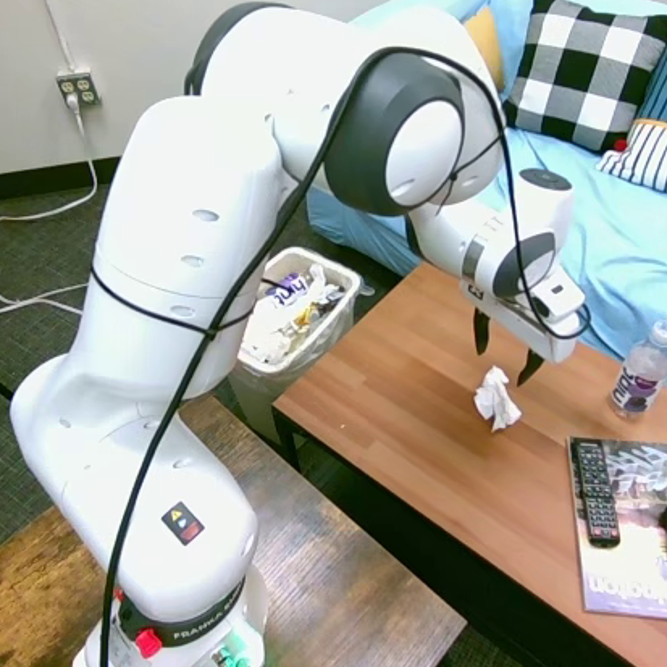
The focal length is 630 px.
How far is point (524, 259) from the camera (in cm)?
72.5
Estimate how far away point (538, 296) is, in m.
0.83
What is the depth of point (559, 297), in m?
0.83
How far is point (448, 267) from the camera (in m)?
0.78
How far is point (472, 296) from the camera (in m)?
0.96
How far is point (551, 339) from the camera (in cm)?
85.7
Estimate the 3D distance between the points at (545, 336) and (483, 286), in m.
0.17
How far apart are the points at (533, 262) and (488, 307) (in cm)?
21.3
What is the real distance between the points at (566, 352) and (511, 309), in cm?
9.7
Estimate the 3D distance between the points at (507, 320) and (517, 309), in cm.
3.0
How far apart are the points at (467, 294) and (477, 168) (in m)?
0.45
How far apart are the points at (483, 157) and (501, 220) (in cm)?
22.1
